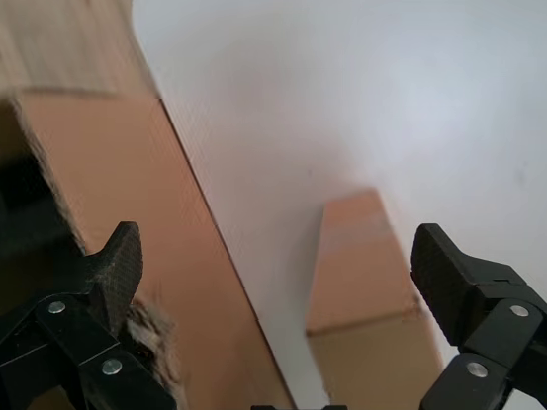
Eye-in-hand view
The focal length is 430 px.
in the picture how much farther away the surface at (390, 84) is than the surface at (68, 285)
Something like 262mm.
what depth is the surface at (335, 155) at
It's 405mm away.
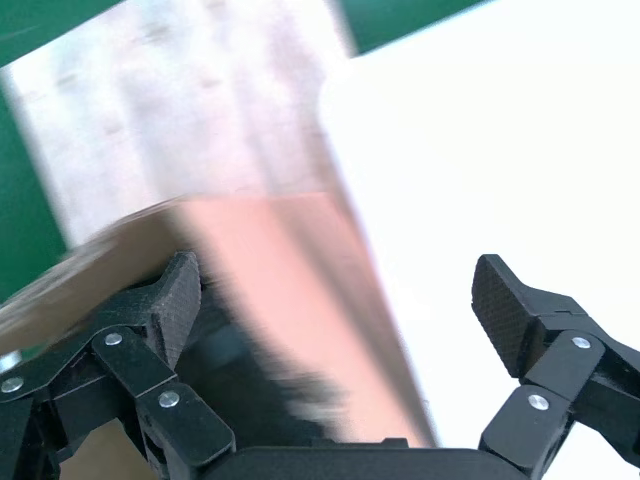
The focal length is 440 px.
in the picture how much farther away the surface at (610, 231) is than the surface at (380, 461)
Something like 331mm.
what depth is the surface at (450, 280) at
It's 435mm away.
